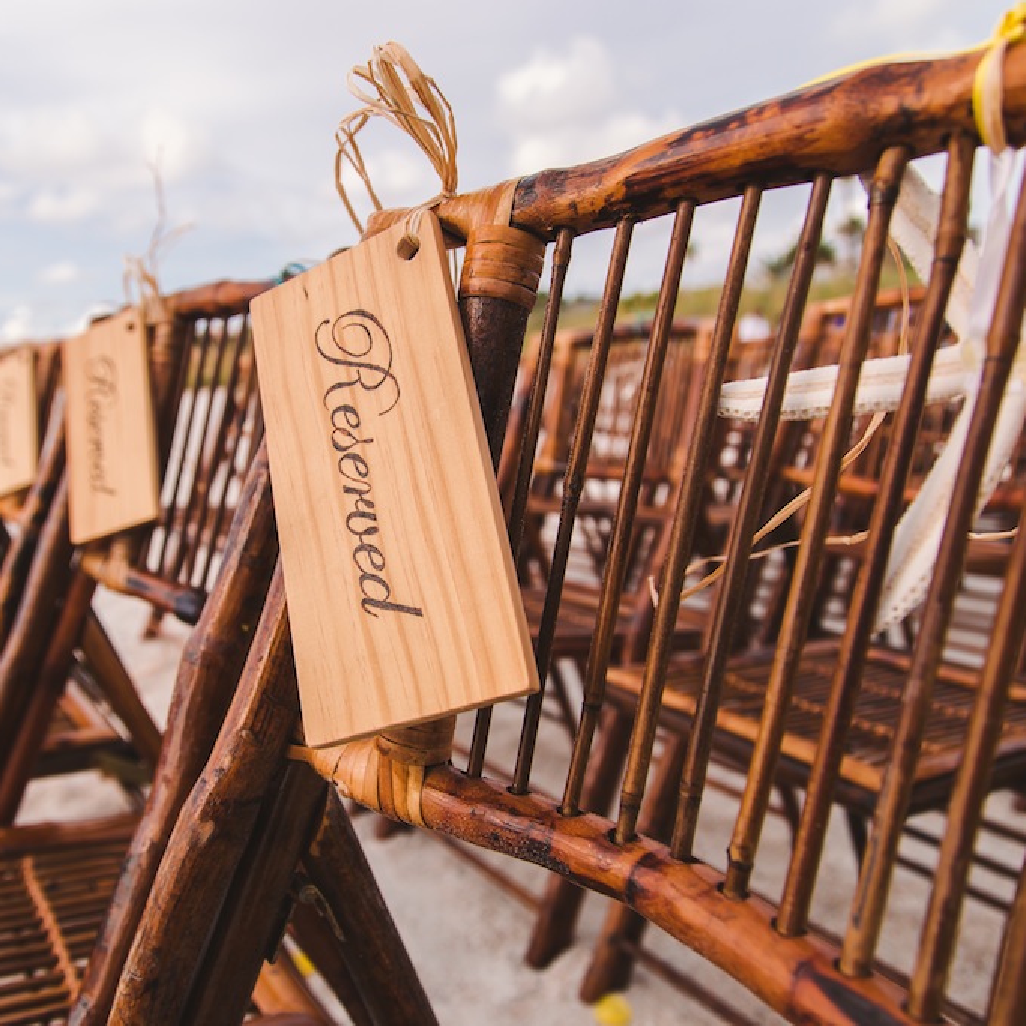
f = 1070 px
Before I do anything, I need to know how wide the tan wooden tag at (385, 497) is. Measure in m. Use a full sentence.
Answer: In reality, the tan wooden tag at (385, 497) is 0.077 meters wide.
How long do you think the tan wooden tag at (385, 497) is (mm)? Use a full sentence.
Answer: Physically, the tan wooden tag at (385, 497) is about 165 millimeters in length.
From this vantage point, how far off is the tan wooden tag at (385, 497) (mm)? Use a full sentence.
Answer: The camera sees the tan wooden tag at (385, 497) at a depth of 375 millimeters.
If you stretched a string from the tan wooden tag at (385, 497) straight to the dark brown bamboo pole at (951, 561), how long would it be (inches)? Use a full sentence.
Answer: From the tan wooden tag at (385, 497) to the dark brown bamboo pole at (951, 561) it is 6.9 inches.
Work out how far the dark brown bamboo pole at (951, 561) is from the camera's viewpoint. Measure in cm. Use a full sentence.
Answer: The dark brown bamboo pole at (951, 561) has a depth from the camera of 28.3 centimeters.
